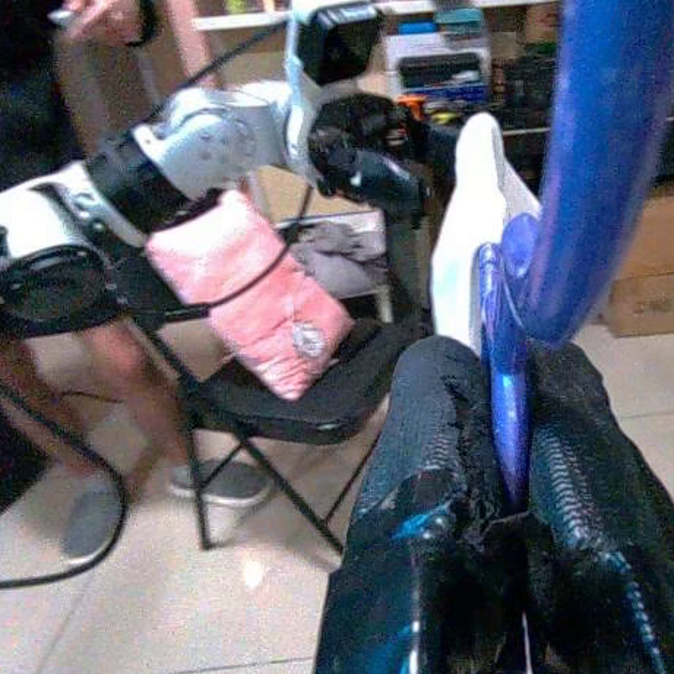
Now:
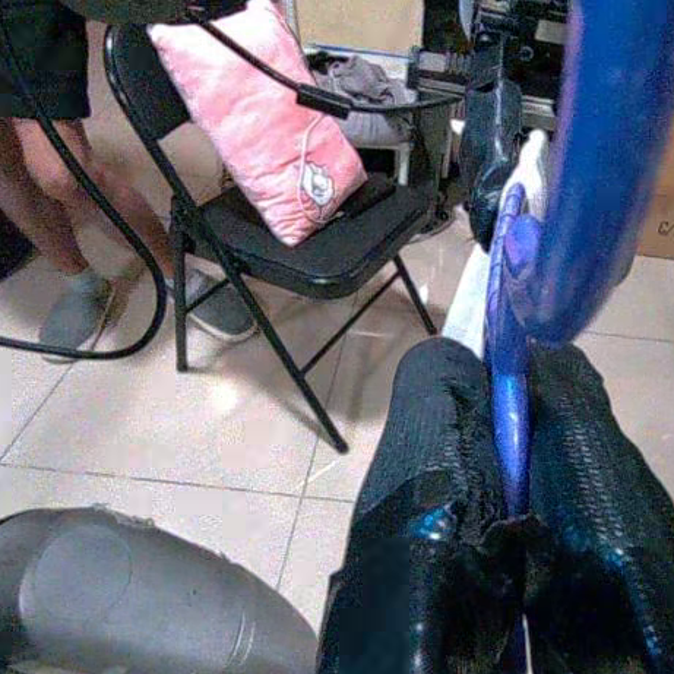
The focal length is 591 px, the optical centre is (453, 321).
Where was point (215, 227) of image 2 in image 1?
[220, 398]
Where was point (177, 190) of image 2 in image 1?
[180, 372]
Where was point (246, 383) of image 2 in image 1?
[270, 547]
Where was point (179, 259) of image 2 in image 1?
[189, 438]
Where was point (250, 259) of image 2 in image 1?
[257, 421]
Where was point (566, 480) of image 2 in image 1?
on the gripper
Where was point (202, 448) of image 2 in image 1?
[238, 625]
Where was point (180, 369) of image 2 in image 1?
[204, 547]
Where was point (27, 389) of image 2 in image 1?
[53, 605]
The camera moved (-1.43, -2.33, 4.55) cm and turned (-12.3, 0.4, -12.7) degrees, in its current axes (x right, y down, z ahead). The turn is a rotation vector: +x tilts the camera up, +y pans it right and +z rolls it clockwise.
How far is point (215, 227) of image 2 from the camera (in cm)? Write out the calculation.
Match in image 1: (220, 398)
Lens distortion: small
Corrected for the turn = (220, 398) rotated by (12.3, -0.4, 12.7) degrees = (217, 218)
Shift in y = 218 - 227 = -9 px, too small to triangulate
Depth ~ 102.0 cm
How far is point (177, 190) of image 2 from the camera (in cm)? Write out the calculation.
Match in image 1: (180, 372)
Lens distortion: small
Corrected for the turn = (180, 372) rotated by (12.3, -0.4, 12.7) degrees = (180, 182)
Shift in y = 182 - 190 = -8 px, too small to triangulate
Depth ~ 93.0 cm
